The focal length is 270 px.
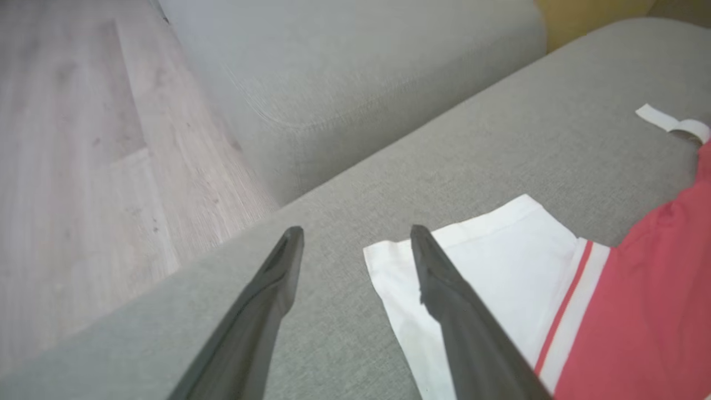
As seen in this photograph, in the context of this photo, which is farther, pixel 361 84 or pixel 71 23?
pixel 71 23

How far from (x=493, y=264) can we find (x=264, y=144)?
0.321 metres

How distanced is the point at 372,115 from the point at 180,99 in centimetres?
89.6

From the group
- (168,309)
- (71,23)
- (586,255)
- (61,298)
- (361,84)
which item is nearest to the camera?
(586,255)

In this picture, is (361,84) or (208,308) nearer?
(208,308)

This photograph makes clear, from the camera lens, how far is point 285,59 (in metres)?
0.379

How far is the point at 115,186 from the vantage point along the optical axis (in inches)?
29.40

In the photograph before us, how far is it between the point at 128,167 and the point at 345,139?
78.9 centimetres

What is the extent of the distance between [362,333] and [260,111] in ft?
1.034

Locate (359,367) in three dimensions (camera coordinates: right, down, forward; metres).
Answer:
(0.002, 0.093, 0.160)

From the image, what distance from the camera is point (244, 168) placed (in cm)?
74.4

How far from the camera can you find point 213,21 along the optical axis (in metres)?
0.475

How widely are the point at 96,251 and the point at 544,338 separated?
899 millimetres

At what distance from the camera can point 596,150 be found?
228 mm

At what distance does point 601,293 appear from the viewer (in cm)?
16.3

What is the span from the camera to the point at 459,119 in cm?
28.3

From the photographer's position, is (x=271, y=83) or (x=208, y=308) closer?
(x=208, y=308)

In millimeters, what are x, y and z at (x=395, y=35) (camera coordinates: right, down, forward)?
(58, -256, 387)

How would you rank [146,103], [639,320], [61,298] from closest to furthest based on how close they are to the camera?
[639,320], [61,298], [146,103]

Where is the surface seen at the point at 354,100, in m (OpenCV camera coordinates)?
(-0.002, -0.144, 0.348)

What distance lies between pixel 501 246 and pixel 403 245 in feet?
0.219

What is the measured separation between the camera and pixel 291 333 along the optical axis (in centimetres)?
17.6

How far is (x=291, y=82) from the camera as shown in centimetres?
35.9
